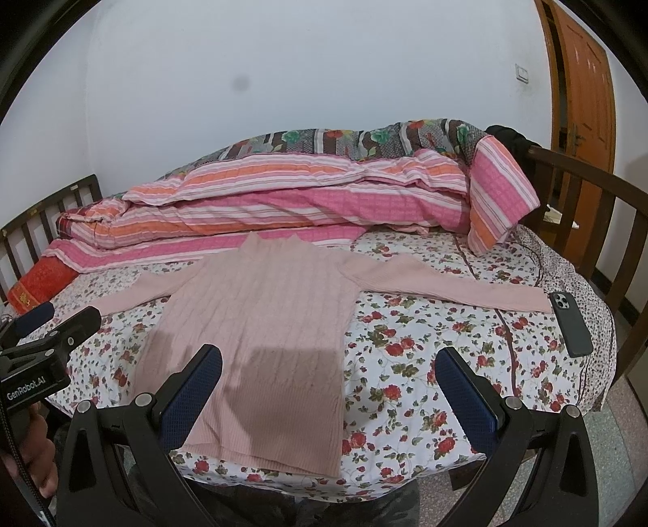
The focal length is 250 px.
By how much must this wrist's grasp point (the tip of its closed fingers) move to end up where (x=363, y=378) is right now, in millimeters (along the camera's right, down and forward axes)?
(43, 91, 164)

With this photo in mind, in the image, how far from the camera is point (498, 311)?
36.0 centimetres

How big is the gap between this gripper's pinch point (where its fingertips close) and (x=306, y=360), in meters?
0.205

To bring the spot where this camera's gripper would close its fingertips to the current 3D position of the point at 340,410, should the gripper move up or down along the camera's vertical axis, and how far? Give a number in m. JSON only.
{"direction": "down", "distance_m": 0.122}

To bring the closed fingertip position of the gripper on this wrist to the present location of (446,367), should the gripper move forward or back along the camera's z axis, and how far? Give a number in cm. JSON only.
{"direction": "back", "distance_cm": 3.4}

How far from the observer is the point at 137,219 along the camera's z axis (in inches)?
24.68

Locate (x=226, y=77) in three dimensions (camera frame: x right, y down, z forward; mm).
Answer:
(-371, -719, 634)

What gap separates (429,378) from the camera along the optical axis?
0.283 metres

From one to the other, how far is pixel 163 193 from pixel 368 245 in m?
0.639

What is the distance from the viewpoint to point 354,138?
0.704 metres

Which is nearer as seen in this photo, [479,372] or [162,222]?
[479,372]

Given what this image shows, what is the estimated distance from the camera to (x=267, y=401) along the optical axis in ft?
0.907

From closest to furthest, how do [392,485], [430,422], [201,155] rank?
[392,485] < [430,422] < [201,155]

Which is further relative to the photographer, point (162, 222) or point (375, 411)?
point (162, 222)

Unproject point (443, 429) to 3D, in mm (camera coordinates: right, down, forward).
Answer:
(138, 186, 238)

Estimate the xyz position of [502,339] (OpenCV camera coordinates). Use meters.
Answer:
(0.265, 0.097, 0.306)

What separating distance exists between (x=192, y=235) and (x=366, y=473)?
2.433 feet

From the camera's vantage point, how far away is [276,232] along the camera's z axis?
66.1cm

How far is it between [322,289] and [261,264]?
17.6cm

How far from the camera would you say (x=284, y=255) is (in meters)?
0.567

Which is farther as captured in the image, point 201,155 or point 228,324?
point 201,155

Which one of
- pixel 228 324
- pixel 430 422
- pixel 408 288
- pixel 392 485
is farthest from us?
pixel 408 288

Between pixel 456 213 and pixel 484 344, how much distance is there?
434 millimetres

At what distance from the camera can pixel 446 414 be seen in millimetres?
250

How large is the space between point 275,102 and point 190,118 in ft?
1.155

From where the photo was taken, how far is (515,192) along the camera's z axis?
43.8 centimetres

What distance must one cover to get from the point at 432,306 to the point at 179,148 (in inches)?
40.26
